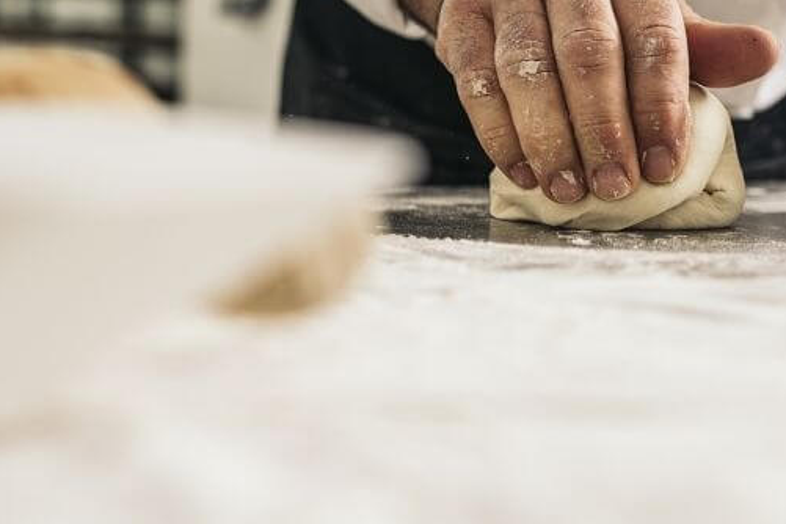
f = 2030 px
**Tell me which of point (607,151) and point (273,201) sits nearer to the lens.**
Point (273,201) is nearer.

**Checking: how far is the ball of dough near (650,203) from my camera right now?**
About 74.7 centimetres.

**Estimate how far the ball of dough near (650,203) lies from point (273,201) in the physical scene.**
Close to 32.7 centimetres.

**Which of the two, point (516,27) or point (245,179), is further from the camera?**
Probably point (516,27).

